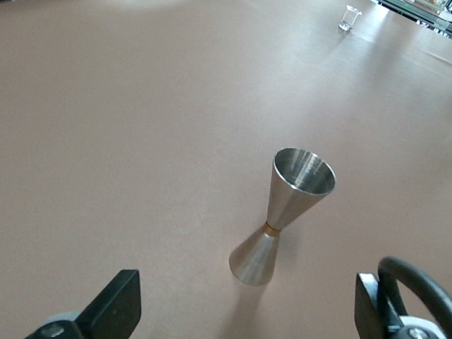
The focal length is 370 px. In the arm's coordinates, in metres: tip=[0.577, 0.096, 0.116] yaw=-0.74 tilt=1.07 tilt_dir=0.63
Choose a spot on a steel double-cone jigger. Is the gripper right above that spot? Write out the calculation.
Steel double-cone jigger: at (281, 223)
Going straight down, the gripper lands: below the picture
Gap right in the picture ≈ 0.038 m
Gap up in the picture ≈ 0.099 m
Picture right, in the arm's axes = (cos(yaw), sin(yaw)) = (cos(-0.74), sin(-0.74)) = (0.738, -0.674)
Picture up, in the arm's axes = (-sin(yaw), cos(yaw)) = (0.674, 0.738)
Move = gap right * picture right + gap up * picture up = 0.038 * (0.738, -0.674) + 0.099 * (0.674, 0.738) = (0.095, 0.047) m
Target = tip + move = (0.577, 0.096) + (0.095, 0.047) = (0.672, 0.143) m
Distance to move = sqrt(0.095^2 + 0.047^2) = 0.106 m
Lined up (within 0.02 m)? 0.106 >= 0.02, so no
